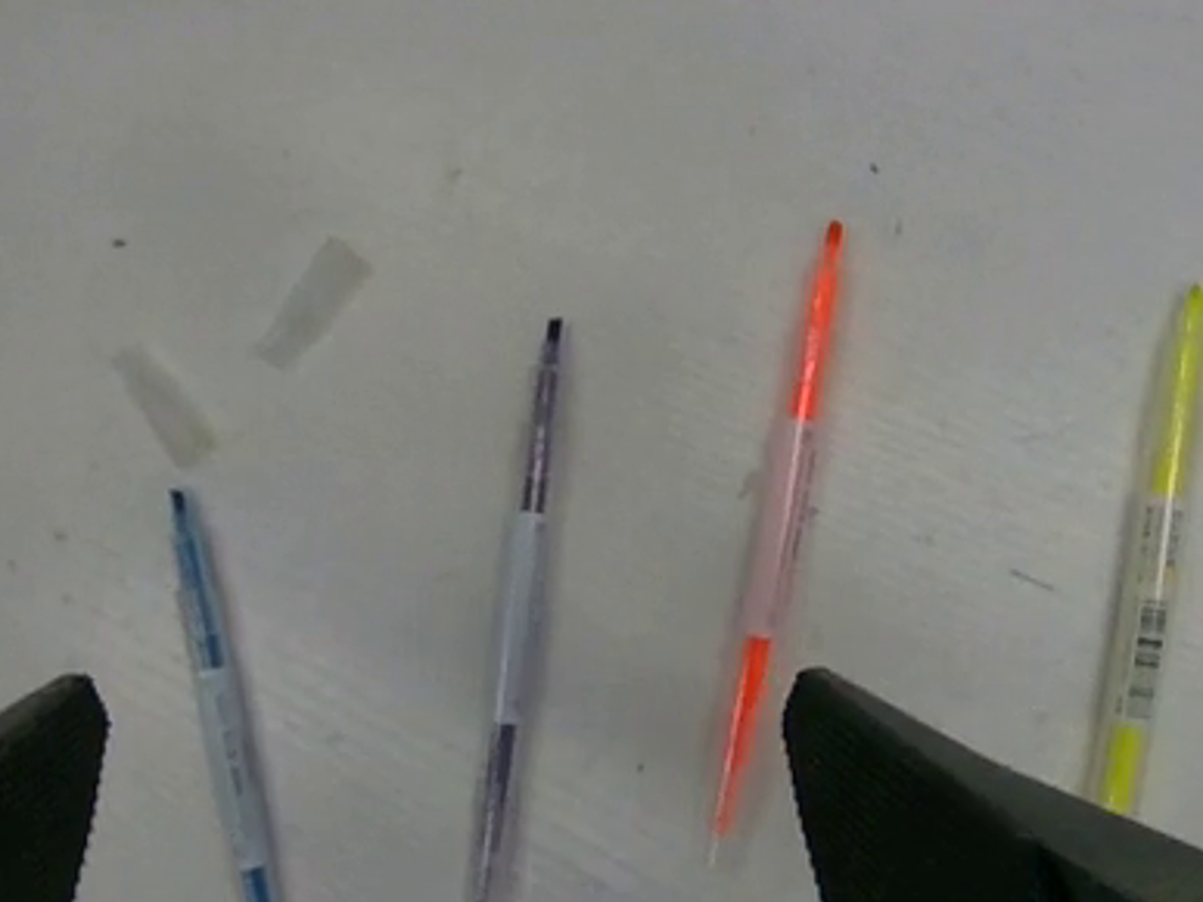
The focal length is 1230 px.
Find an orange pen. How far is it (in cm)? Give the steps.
Pixel: (788, 471)
Endpoints: (736, 828), (818, 256)
Size in the image = sqrt((818 - 736)**2 + (828 - 256)**2) = 578 px
Actual size ~ 12.9 cm
Depth = focal length * actual size / size in the image = 1230 * 12.9 / 578 = 27.5 cm
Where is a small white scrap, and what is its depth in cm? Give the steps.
Pixel: (331, 278)
Endpoints: (269, 359), (352, 251)
Size in the image = sqrt((352 - 269)**2 + (359 - 251)**2) = 136 px
Actual size ~ 3.3 cm
Depth = focal length * actual size / size in the image = 1230 * 3.3 / 136 = 29.8 cm
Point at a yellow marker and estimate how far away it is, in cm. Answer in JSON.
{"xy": [1133, 673], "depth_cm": 25.0}
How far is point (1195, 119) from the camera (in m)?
0.257
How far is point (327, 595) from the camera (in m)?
0.294
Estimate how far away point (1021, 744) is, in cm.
26.1
